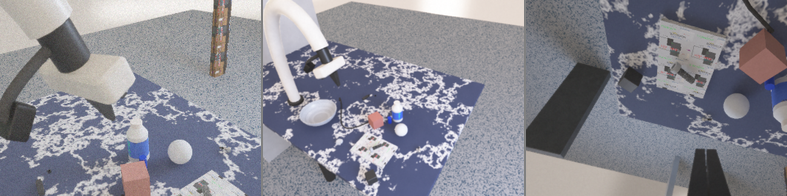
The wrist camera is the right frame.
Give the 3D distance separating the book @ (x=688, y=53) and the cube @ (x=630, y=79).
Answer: Approximately 15.3 centimeters
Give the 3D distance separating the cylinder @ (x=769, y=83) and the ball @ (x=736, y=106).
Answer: Approximately 8.5 centimeters
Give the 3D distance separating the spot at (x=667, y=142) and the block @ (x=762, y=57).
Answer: Approximately 254.9 centimeters
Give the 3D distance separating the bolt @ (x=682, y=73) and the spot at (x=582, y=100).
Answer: Approximately 140.7 centimeters
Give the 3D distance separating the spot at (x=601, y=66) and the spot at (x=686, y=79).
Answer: Approximately 157.7 centimeters
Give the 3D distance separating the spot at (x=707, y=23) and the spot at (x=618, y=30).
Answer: Approximately 17.8 centimeters
